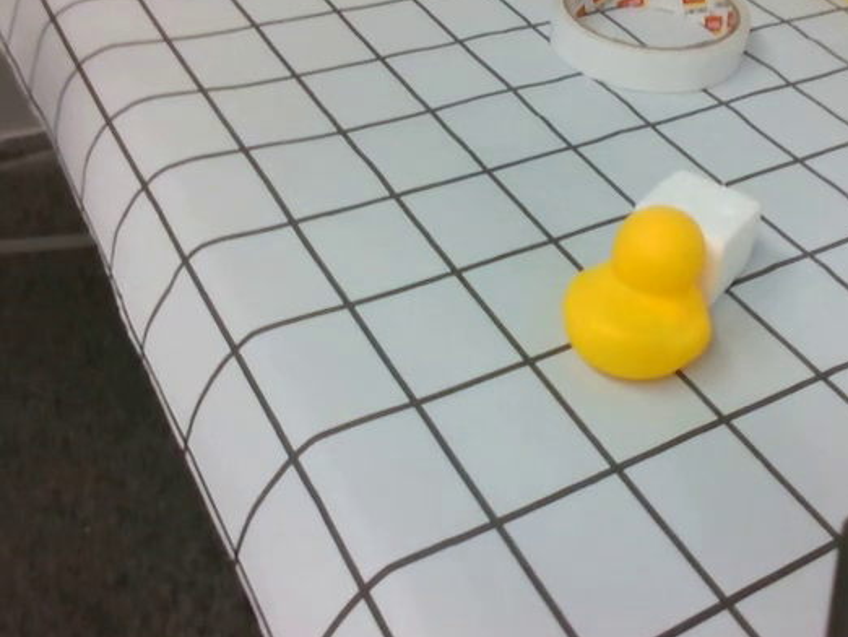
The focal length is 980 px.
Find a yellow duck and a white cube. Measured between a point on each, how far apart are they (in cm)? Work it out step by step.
Yellow duck: pixel (637, 322), depth: about 29.0 cm
White cube: pixel (726, 213), depth: about 31.7 cm
Offset in the image plane: about 4.8 cm
Depth offset = 31.7 - 29.0 = 2.7 cm
Total distance = sqrt(offset in the image plane^2 + depth offset^2) = sqrt(4.8^2 + 2.7^2) = 5.5 cm
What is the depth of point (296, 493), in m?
0.267
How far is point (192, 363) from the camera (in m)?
0.307
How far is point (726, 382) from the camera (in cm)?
30.3
